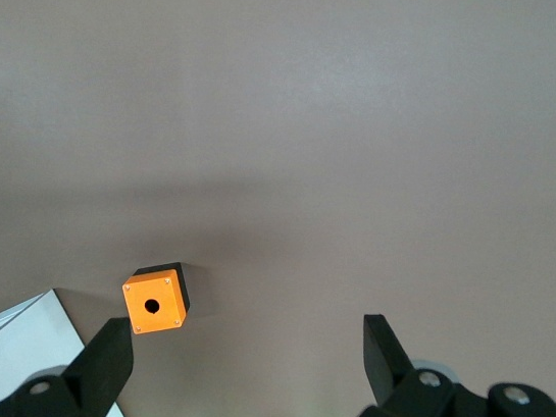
The left-right offset of the metal bolt @ (512, 393) with respect to the end effector is 2.7 inches right.
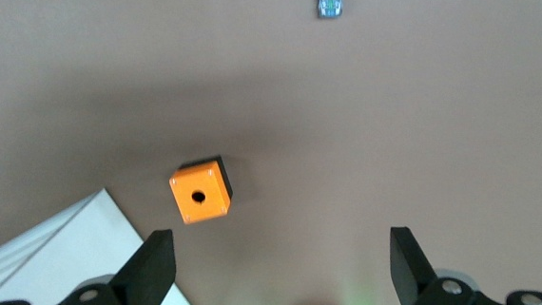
The left-right offset of the metal bolt @ (529, 299) with respect to the end effector is 2.7 inches right.
